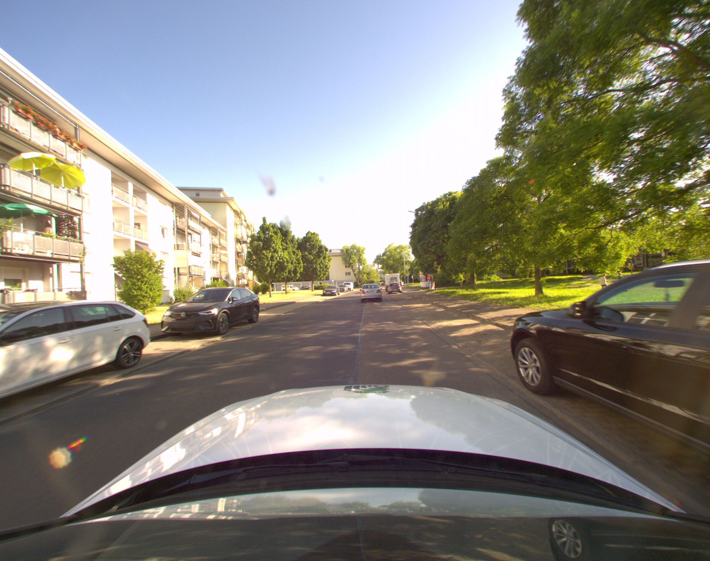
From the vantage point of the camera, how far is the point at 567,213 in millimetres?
7978

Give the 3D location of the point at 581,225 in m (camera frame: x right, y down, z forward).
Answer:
(6.82, -1.64, 8.13)

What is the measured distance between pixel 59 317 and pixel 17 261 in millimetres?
15753

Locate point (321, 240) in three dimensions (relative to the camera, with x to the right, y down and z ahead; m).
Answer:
(-6.67, -8.13, 57.18)

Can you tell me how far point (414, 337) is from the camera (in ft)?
25.3

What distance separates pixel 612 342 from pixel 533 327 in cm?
115

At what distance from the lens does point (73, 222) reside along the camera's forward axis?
17.2 metres

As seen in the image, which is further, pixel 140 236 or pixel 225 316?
pixel 140 236

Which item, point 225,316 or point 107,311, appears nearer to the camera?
point 107,311

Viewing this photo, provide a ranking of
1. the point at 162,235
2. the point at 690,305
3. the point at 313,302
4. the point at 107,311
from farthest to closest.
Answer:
1. the point at 162,235
2. the point at 313,302
3. the point at 107,311
4. the point at 690,305

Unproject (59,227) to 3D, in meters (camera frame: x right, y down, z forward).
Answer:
(-17.65, -3.13, 17.16)

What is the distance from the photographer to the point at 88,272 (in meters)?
19.8

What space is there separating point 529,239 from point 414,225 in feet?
50.2

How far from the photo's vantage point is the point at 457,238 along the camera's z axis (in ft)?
51.0

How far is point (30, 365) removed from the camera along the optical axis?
4260mm

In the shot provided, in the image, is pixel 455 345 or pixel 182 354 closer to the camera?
pixel 455 345

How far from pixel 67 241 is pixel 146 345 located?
1657cm

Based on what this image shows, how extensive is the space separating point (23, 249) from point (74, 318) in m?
14.2

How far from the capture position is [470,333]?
7.77m

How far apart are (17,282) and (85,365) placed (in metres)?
17.5

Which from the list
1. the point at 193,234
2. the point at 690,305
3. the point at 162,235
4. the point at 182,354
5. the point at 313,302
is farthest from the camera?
the point at 193,234

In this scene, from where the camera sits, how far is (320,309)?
17.4m

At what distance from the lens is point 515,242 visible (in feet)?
41.8
